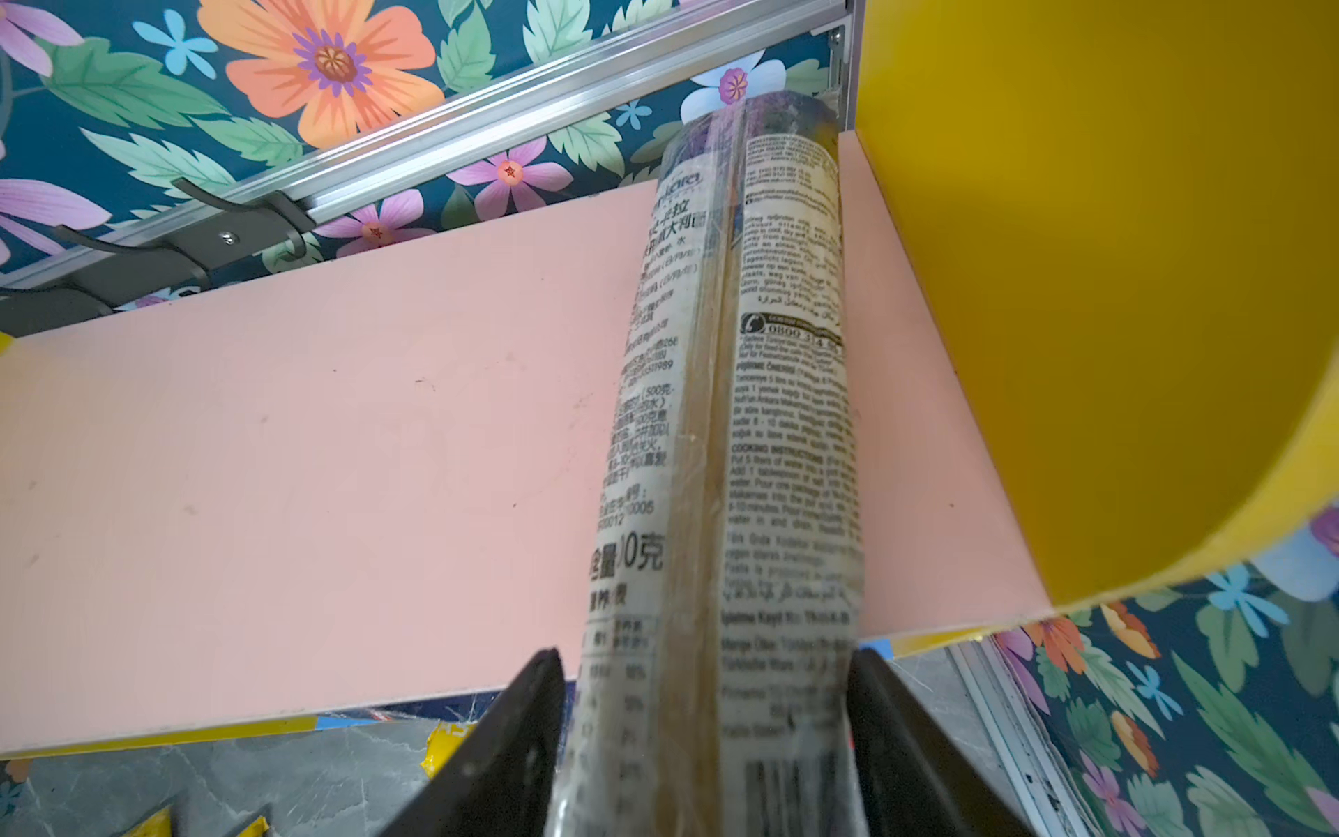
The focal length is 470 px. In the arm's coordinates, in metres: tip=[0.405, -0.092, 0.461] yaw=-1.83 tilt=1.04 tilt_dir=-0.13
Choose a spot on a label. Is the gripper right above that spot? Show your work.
Label: pixel (792, 573)
Where the gripper would land: (695, 671)
Error right in the picture ≈ 0.021 m
Error up in the picture ≈ 0.017 m
Picture right, in the arm's axes = (cos(yaw), sin(yaw)) = (cos(-1.83), sin(-1.83)) = (-0.256, -0.967)
Picture up, in the arm's axes = (-sin(yaw), cos(yaw)) = (0.967, -0.256)
Move = error right · picture right + error up · picture up = 0.021 · (-0.256, -0.967) + 0.017 · (0.967, -0.256) = (0.011, -0.025) m
Target = tip + move = (0.405, -0.092) + (0.011, -0.025) = (0.416, -0.117) m
Length of the move = √(0.011² + (-0.025)²) = 0.027 m
Lined up (within 0.02 m)? 0.027 ≥ 0.02, so no
